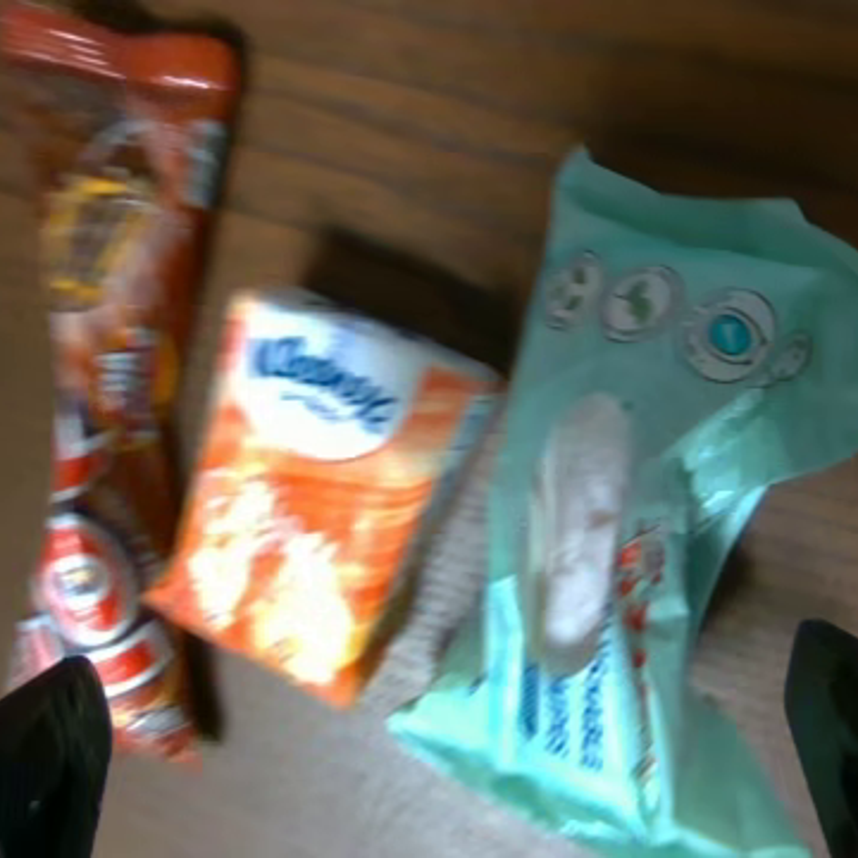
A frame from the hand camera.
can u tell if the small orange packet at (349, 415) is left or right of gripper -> Left
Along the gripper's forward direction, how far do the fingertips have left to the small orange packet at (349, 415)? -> 60 mm
